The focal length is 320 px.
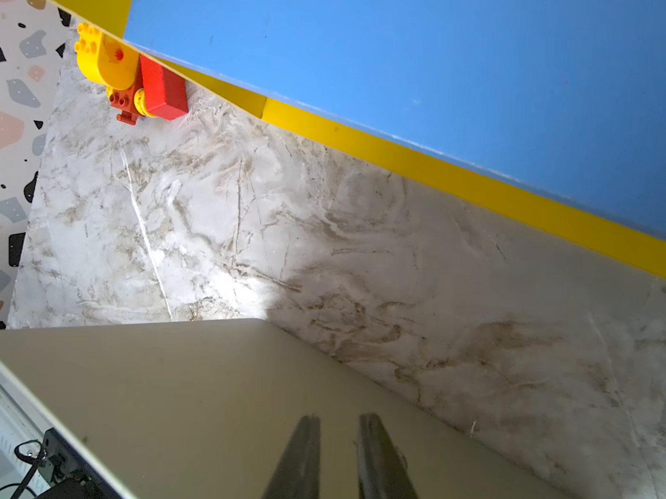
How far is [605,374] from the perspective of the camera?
21.8cm

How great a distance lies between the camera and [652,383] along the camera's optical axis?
20.8 centimetres

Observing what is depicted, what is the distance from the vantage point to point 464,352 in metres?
0.253

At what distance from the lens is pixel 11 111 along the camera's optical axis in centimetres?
45.8

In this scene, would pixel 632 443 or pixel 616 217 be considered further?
pixel 632 443

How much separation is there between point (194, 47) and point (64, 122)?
0.404 metres

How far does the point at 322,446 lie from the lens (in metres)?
0.165

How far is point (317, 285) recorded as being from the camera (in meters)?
0.302

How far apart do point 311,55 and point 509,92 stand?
0.269 feet

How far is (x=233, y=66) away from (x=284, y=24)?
0.031 meters

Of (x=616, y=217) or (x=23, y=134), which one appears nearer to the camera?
(x=616, y=217)

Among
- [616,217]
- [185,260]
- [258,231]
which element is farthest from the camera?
[185,260]

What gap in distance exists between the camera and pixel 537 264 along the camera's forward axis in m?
0.232

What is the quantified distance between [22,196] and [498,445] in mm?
699

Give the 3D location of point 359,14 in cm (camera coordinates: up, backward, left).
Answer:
(9.1, -13.2, -1.1)

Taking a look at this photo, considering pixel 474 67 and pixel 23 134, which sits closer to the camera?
pixel 474 67

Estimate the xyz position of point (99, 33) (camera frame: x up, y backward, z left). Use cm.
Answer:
(19.0, -30.7, 22.0)

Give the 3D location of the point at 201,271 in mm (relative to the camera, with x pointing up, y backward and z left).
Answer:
(-23, -355, 143)

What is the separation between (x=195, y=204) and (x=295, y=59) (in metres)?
0.253

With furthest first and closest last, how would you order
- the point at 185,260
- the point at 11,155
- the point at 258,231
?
the point at 11,155 > the point at 185,260 > the point at 258,231

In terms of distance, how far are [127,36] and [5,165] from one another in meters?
0.466

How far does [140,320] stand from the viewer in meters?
0.393

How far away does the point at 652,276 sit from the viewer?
0.207m
